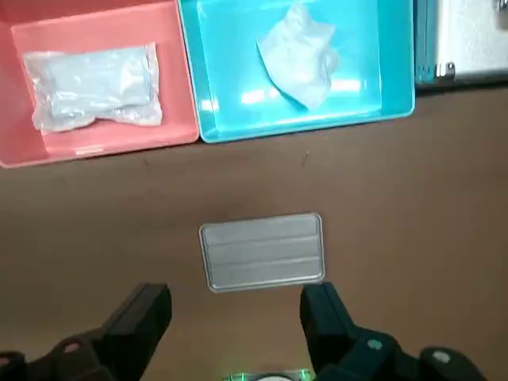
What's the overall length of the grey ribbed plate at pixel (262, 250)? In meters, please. 0.238 m
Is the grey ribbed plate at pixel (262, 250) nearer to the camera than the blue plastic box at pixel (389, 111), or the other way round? the blue plastic box
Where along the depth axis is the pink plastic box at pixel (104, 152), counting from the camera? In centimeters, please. 48.9 cm
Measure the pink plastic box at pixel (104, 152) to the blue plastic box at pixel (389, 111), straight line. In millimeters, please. 470 mm
